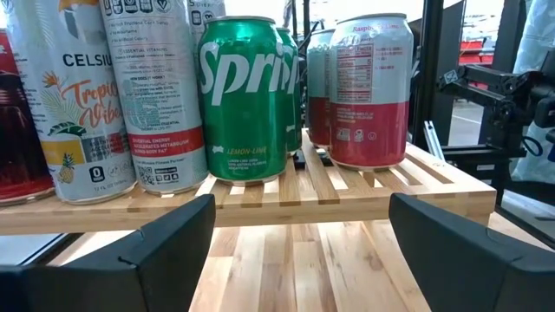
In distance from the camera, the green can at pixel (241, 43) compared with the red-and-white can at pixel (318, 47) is closer.
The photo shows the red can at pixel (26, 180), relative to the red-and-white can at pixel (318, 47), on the left.
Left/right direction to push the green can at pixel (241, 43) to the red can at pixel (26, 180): left.
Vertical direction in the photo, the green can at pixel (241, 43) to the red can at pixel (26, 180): down.
